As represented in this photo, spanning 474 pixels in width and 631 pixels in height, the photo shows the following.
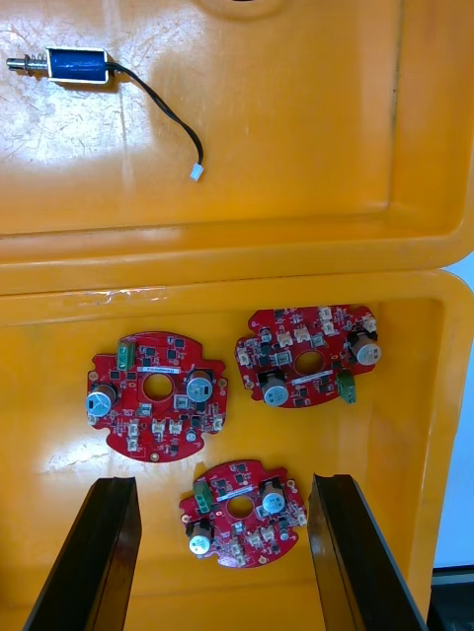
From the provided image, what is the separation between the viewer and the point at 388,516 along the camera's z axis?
0.263m

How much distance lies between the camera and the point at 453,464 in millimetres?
309

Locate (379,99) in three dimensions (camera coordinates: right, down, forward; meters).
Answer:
(0.085, -0.116, 0.215)

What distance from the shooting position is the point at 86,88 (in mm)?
207

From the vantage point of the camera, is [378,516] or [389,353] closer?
[389,353]

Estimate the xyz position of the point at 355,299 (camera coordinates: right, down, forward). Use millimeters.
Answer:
(60, -3, 183)

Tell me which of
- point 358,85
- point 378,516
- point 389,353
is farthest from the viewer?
point 378,516

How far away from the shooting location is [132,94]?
0.209 m

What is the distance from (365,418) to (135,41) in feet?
0.908

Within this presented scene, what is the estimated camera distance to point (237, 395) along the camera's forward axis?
0.879 feet

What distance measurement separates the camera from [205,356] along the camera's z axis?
0.844 ft

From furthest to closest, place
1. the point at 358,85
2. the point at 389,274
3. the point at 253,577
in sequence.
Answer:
the point at 253,577 > the point at 358,85 > the point at 389,274

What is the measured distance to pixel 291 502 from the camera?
0.289 meters

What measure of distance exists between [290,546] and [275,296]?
22.8cm

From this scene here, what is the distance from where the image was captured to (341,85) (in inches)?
8.35

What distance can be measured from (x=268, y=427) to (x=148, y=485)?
101 mm

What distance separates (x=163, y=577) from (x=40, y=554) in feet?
0.329

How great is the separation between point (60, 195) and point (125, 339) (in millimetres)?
95

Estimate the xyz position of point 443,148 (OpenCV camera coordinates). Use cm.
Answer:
(10.1, -7.4, 18.0)

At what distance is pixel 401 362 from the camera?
23.1 centimetres

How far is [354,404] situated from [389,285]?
0.125 meters

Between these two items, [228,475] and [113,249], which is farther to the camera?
[228,475]

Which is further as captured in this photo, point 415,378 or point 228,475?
point 228,475
